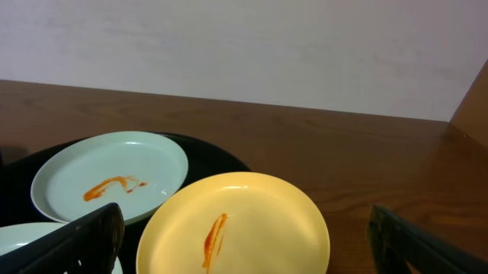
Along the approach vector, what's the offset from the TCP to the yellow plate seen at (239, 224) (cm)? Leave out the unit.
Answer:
13.8
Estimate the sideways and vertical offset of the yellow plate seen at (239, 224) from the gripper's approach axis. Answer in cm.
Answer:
left 0.3, then down 13.4
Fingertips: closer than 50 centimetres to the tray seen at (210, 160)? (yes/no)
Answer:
yes
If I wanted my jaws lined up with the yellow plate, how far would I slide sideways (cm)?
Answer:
left 0.3
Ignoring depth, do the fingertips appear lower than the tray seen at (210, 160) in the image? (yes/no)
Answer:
yes
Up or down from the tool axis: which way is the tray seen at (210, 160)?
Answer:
down
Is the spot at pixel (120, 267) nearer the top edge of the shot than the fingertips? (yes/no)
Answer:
no
